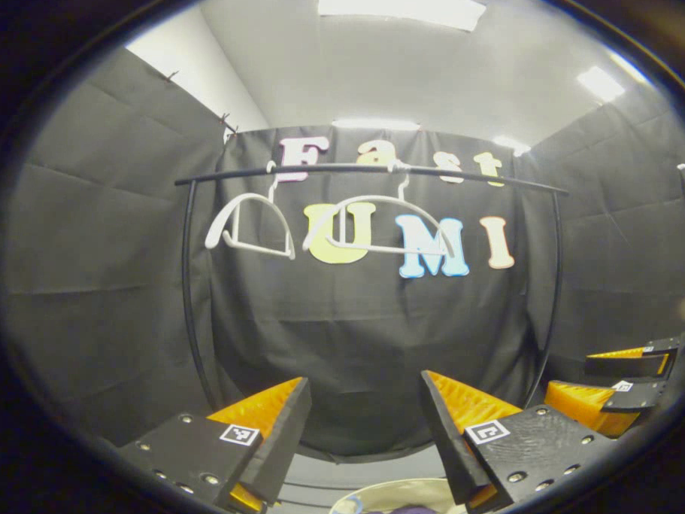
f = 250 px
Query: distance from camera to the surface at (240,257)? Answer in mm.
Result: Roughly 1037 mm.
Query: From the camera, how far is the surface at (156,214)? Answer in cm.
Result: 80.6 cm or so.
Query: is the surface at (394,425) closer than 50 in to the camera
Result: yes
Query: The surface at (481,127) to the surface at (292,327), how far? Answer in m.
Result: Around 3.018 m, point to point.
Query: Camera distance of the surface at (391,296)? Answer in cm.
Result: It's about 91.2 cm away.
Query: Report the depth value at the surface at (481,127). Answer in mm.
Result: Somewhere near 2115 mm.
